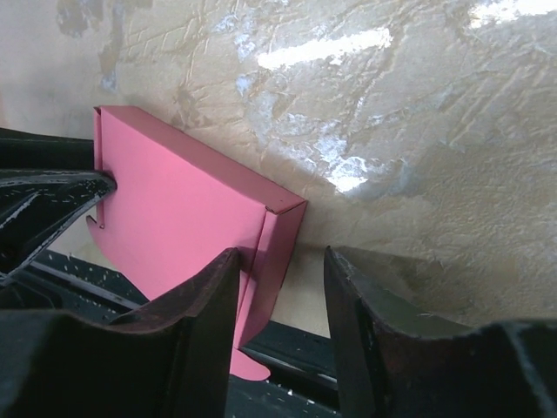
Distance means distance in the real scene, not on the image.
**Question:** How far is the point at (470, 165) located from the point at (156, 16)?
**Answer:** 16.4cm

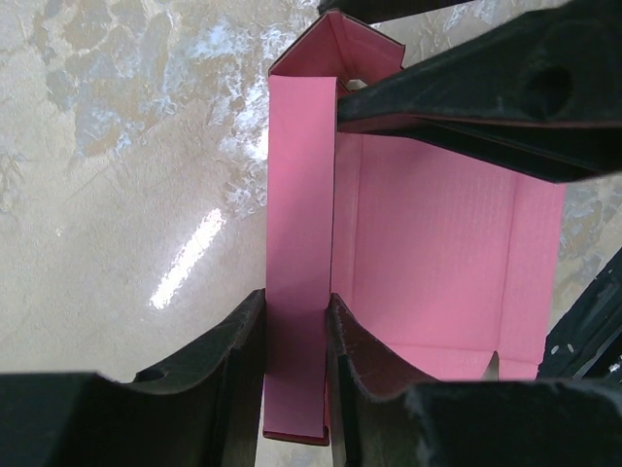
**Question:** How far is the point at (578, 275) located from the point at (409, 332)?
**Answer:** 10.0cm

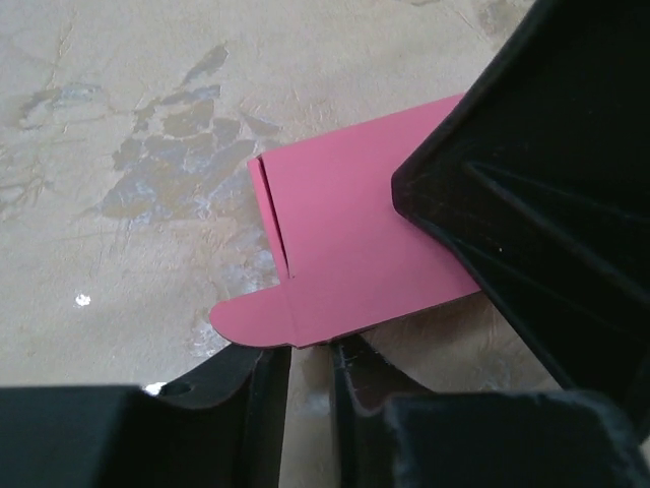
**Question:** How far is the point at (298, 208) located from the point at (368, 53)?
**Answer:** 13.7cm

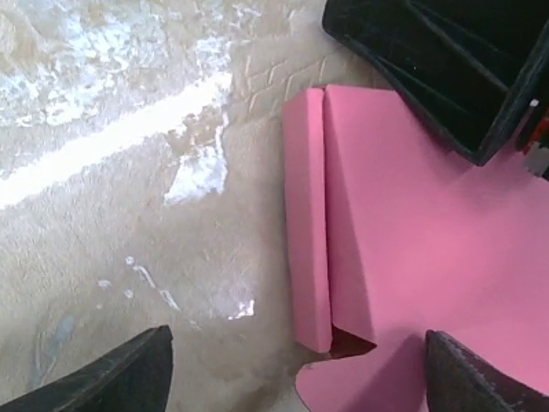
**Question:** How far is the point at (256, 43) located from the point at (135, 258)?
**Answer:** 8.5cm

